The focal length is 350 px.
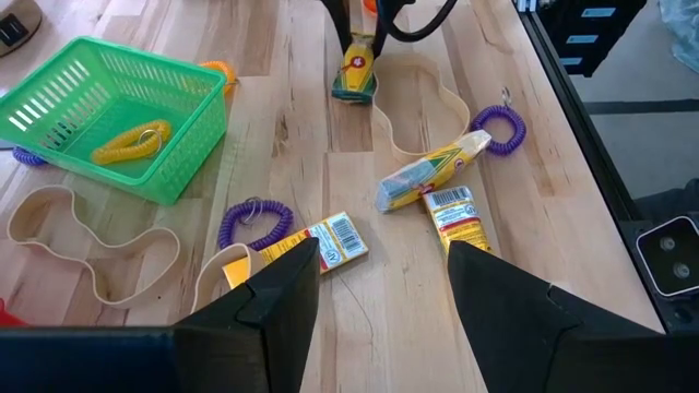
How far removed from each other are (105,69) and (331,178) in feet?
0.77

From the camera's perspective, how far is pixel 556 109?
334mm

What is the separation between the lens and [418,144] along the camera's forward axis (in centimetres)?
31.5

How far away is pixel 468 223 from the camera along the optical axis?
248mm

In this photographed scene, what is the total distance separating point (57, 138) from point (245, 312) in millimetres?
347

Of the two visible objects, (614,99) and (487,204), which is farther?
(614,99)

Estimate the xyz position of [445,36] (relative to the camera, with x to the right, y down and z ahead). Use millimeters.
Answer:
(104, -182, 394)

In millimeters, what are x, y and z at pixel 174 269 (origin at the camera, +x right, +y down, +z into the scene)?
(-129, 51, 255)

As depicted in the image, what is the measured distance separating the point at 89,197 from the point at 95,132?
0.07m

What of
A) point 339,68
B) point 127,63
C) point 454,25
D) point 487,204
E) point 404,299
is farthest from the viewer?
point 454,25

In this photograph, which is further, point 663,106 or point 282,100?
point 663,106

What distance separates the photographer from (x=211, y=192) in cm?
29.1

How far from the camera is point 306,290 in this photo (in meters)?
0.08

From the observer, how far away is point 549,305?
66 mm

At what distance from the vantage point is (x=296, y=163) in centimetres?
30.5

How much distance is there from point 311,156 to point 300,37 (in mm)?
169

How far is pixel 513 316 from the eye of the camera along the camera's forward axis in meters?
0.07

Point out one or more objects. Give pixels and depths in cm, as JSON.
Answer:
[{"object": "green basket", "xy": [165, 176], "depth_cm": 25.4}]
